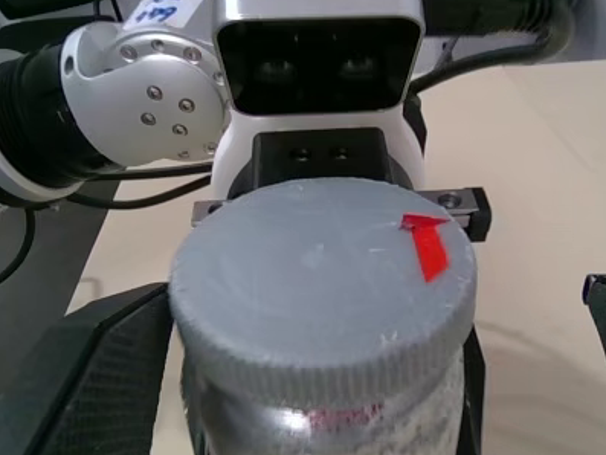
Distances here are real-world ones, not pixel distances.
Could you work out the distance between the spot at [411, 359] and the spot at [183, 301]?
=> 3.2 centimeters
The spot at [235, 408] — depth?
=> 8.1 centimeters
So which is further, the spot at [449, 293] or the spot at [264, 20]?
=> the spot at [264, 20]
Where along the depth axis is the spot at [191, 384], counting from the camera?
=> 8.7 centimeters
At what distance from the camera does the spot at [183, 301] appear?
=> 8.4 centimeters
